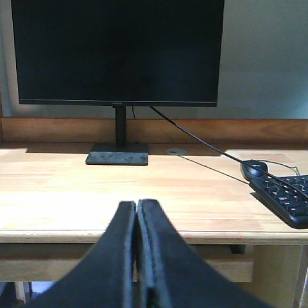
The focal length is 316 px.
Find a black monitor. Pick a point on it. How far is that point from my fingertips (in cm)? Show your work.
Where the fingertips would meet: at (140, 222), depth ≈ 12.0 cm
Black monitor: at (117, 52), depth ≈ 85.3 cm
Ahead = object depth − fingertip depth = 85.3 − 12.0 = 73.3 cm
Right of the fingertips ≈ -6.0 cm
Down from the fingertips ≈ -27.5 cm
Distance = √(ahead² + right² + down²) = √(73.3² + (-6.0)² + (-27.5)²) = 78.5 cm
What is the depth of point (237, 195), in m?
0.700
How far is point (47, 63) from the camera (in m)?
0.856
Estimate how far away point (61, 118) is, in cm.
104.1
